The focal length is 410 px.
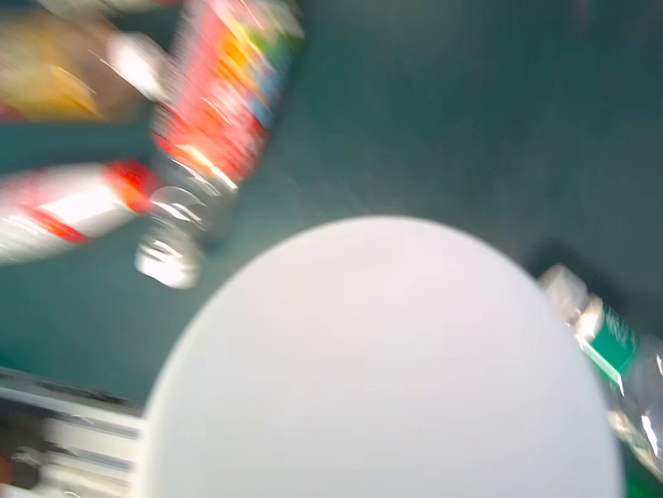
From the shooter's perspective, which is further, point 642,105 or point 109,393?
point 109,393

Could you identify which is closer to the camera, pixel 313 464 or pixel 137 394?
pixel 313 464

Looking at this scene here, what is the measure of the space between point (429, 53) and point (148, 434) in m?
0.28

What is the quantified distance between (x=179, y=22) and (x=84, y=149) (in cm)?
13.7

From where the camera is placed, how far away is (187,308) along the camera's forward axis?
15.14 inches

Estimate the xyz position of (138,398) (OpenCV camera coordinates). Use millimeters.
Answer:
(-167, 119, 418)

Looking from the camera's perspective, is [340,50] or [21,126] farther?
[21,126]

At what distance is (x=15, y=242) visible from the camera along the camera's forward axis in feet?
1.21

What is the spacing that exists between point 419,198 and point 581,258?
0.396 feet

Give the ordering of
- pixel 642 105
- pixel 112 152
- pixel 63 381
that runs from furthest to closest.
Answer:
pixel 63 381 > pixel 112 152 > pixel 642 105

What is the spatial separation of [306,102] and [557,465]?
29.3cm

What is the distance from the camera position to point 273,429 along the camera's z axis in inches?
2.83

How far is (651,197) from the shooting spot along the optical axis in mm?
253

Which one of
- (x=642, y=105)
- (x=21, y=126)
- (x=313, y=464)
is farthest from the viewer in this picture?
(x=21, y=126)

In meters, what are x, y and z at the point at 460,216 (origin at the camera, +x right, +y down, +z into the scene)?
(0.096, -0.023, 0.296)

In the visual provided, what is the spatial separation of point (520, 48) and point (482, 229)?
0.12 m

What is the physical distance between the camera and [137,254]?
39.1 cm

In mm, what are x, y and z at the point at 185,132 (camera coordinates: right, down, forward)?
(-96, -75, 288)

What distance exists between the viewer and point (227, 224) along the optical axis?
358 millimetres

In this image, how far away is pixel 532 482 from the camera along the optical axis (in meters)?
0.06

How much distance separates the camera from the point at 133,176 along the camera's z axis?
1.140 ft

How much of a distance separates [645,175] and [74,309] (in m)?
0.48

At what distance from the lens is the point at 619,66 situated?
24.3 cm
